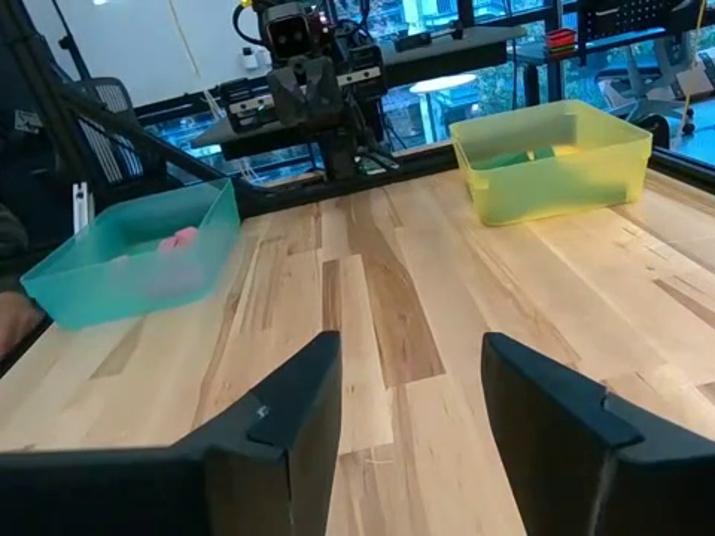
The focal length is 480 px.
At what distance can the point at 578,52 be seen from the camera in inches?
84.60

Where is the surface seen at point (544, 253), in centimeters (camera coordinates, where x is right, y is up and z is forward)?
(17.7, 1.4, 44.9)

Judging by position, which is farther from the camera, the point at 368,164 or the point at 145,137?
the point at 368,164

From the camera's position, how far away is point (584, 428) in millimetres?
65

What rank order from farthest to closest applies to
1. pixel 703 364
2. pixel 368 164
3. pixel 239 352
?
pixel 368 164
pixel 239 352
pixel 703 364

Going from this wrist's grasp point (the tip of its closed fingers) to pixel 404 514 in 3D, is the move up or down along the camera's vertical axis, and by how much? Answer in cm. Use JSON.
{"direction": "down", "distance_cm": 10.8}

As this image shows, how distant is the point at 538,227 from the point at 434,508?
1.115 feet

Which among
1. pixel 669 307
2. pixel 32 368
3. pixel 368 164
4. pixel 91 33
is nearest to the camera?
pixel 669 307

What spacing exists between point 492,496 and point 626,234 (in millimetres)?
312

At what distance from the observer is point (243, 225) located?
0.72m

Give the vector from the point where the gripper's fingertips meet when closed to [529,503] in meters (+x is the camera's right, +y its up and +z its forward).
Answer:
(0.014, -0.023, -0.026)

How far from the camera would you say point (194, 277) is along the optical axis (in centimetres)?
51.4

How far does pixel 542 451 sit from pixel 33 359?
54.8 cm

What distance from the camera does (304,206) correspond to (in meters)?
0.73

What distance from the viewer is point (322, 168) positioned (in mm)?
792

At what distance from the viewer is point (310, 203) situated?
0.74 metres

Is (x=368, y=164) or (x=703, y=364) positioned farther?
(x=368, y=164)

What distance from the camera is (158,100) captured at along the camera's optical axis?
3182 mm

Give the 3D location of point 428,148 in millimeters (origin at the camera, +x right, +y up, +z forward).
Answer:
(120, 202, 811)

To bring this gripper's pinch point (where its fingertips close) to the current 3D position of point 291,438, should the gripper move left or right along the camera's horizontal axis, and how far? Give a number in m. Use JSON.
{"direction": "left", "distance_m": 0.024}

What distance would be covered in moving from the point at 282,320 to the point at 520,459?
1.239 feet

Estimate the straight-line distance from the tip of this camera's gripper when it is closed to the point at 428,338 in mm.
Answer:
270

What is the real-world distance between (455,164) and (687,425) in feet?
1.78

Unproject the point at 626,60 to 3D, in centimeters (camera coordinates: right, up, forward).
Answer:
(181.5, 140.4, 315.7)

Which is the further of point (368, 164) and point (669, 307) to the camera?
point (368, 164)

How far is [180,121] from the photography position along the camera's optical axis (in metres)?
3.29

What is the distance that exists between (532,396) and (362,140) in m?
0.70
